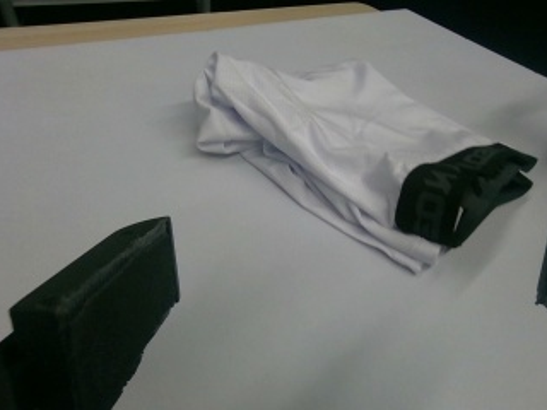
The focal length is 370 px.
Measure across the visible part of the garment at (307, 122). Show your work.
Physical size ~ 21.1 cm
Edge pixels: (206, 66), (482, 220)
Size in the image = sqrt((482 - 206)**2 + (220 - 66)**2) = 316 px
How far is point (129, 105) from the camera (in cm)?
28.4
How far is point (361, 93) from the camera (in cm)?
37.4
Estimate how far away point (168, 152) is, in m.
0.254
